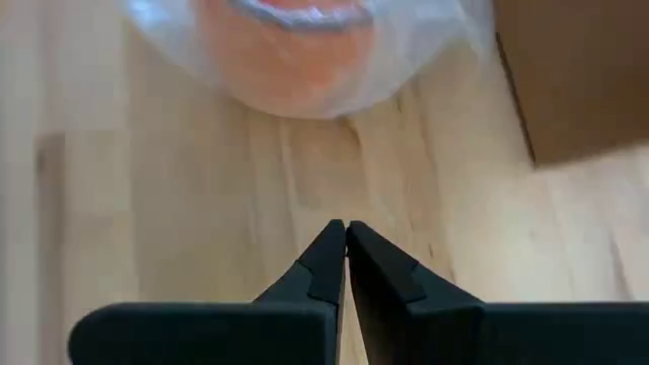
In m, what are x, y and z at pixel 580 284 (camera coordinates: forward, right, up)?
(0.234, 0.185, -0.073)

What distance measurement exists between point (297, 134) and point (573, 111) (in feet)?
0.630

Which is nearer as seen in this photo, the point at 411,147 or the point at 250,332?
the point at 250,332

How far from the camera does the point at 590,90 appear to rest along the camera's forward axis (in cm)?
21.4

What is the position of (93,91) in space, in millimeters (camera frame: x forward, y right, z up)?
(184, -130, 52)

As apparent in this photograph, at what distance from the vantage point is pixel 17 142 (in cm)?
17.3

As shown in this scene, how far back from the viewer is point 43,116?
0.177 meters

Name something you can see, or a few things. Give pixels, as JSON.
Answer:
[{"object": "mug", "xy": [295, 61]}]

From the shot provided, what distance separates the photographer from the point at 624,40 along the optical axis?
19.4 cm

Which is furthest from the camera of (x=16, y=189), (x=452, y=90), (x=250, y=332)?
(x=452, y=90)

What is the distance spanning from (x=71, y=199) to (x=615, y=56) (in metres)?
0.326

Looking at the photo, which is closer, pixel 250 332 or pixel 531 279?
pixel 250 332

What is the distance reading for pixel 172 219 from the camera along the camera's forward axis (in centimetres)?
18.4

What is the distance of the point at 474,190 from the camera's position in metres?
0.227

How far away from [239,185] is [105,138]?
0.255ft

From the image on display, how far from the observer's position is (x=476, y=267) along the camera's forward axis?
0.720ft

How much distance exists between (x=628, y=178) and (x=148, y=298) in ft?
1.145

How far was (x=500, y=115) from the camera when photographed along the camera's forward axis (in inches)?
9.42
